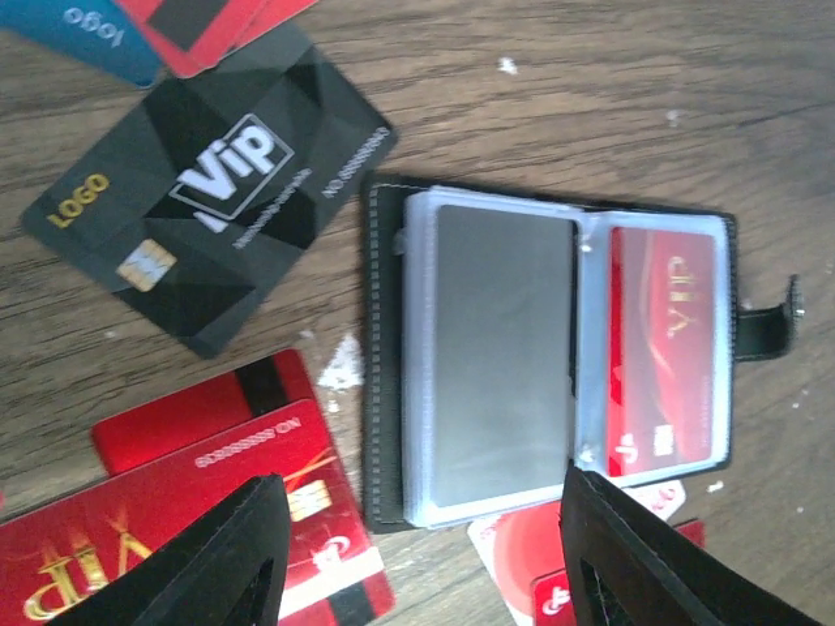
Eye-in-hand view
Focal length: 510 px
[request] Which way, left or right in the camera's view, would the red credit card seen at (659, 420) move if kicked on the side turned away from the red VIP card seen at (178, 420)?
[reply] left
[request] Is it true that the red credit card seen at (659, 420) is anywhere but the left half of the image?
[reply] yes
